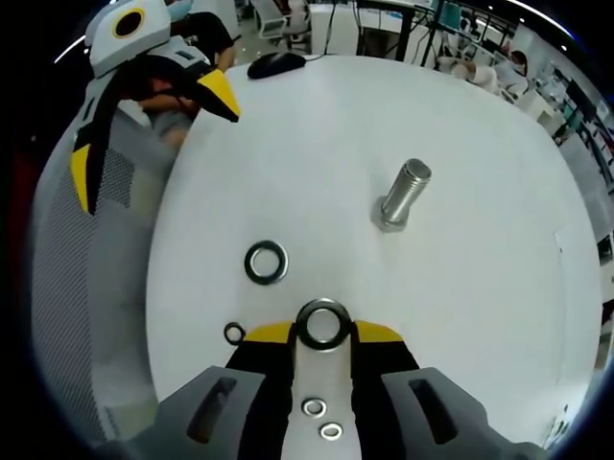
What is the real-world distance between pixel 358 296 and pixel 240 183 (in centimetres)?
14.7

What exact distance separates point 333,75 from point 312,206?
265mm

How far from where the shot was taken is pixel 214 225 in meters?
0.169

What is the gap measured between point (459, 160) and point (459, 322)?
0.188 m

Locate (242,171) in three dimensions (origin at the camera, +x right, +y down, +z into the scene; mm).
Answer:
(-73, -64, 190)

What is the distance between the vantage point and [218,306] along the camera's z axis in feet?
0.471

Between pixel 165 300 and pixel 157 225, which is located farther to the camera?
pixel 157 225

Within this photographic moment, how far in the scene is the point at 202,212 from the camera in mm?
175

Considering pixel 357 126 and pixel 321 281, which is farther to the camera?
pixel 357 126

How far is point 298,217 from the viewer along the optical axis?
0.556 ft

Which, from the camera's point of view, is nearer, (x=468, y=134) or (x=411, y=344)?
(x=411, y=344)

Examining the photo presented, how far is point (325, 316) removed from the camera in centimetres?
13.9

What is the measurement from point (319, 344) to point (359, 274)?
0.060 m

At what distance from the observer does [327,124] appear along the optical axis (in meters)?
0.213

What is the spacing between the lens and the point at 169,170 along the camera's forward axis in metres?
0.205

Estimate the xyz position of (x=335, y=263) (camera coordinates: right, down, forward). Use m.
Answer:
(0.016, 0.022, 0.155)

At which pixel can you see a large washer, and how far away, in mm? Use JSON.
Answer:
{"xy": [323, 325], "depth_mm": 137}

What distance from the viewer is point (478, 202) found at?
0.566 ft
